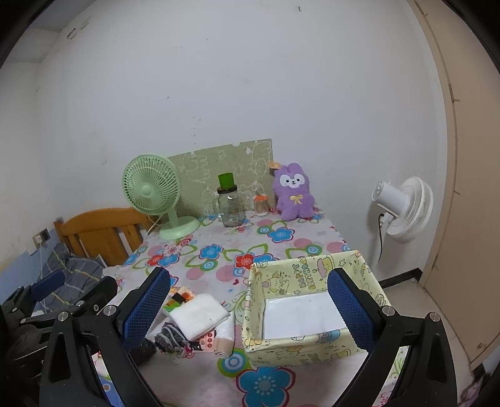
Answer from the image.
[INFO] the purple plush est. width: 12.1 cm
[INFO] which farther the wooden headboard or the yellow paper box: the wooden headboard
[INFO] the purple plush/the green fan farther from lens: the purple plush
